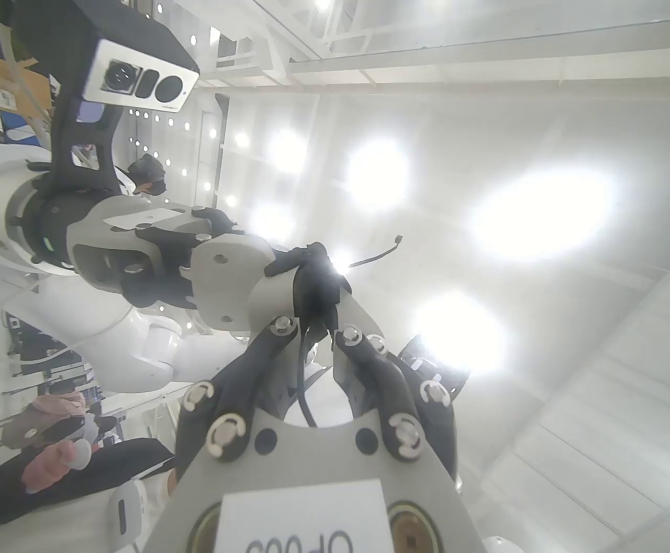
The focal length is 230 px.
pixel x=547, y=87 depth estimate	2.9 m
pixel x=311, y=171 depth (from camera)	4.9 m
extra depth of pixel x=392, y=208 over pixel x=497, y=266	0.6 m
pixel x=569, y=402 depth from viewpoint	3.6 m
